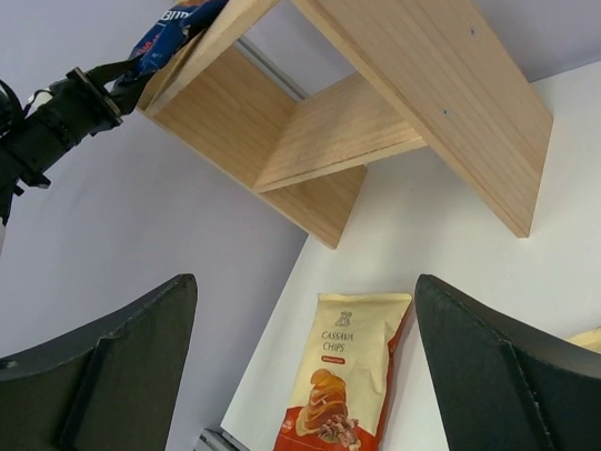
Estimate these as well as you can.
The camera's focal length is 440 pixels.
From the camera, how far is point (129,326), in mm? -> Around 99 mm.
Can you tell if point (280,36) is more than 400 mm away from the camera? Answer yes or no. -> Yes.
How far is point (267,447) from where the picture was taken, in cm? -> About 70.3 cm from the camera.
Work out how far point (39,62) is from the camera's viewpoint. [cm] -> Close to 73.3 cm.
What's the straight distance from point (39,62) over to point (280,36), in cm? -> It's about 42.2 cm.
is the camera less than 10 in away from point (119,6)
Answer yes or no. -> No.
